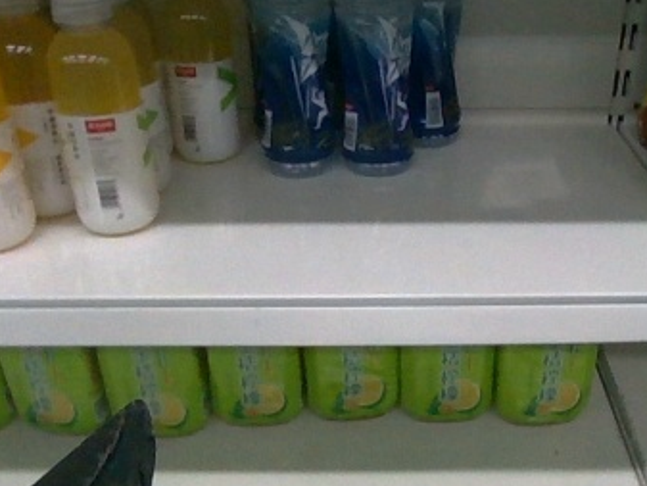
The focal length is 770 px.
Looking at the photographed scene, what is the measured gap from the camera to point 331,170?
0.728 m

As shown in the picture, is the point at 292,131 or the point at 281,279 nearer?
the point at 281,279

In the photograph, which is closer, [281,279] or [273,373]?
[281,279]

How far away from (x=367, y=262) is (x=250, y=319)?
101mm

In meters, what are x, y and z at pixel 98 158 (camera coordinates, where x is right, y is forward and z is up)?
(-0.167, 0.595, 0.064)

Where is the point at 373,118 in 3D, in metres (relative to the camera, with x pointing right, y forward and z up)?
(0.046, 0.693, 0.113)

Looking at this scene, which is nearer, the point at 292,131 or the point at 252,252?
the point at 252,252

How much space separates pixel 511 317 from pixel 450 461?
26.8cm

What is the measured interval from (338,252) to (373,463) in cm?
26.3

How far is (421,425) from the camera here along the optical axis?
791mm

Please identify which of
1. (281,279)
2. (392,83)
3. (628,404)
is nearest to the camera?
(281,279)

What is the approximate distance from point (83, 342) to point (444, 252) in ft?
0.894

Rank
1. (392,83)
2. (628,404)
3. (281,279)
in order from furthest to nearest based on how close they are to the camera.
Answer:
(628,404) → (392,83) → (281,279)

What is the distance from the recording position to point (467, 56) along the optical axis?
793 mm

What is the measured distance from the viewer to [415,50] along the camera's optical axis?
27.96 inches

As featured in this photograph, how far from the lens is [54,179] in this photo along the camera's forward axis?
25.41 inches

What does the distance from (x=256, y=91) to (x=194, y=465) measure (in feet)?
1.203

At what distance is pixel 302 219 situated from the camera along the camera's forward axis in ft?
2.126

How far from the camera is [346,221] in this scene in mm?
642

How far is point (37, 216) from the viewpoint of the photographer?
658mm

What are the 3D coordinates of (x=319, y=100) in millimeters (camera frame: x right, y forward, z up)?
(-2, 694, 127)

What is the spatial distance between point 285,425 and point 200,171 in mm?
274

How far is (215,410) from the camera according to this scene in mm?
797
